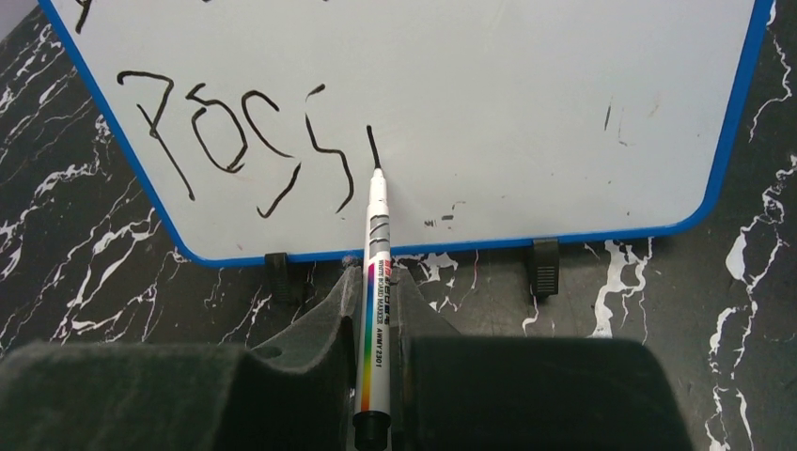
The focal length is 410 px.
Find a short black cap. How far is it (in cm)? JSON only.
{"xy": [372, 422], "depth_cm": 9.6}
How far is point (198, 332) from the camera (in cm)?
26.9
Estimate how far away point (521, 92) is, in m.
0.181
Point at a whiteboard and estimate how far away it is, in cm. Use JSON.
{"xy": [549, 108], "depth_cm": 18.3}
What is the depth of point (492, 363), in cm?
3.3
